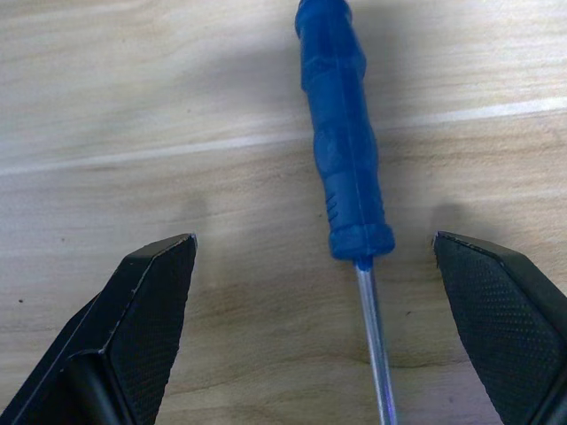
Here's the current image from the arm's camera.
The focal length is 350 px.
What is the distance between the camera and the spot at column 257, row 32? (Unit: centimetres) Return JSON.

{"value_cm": 12.9}

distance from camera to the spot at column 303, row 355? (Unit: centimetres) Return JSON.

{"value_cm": 10.3}

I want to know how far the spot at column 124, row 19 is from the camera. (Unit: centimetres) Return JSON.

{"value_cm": 13.8}

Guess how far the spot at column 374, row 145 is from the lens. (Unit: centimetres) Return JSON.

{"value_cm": 10.3}

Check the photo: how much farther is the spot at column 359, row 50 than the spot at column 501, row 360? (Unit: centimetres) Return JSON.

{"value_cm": 3.7}

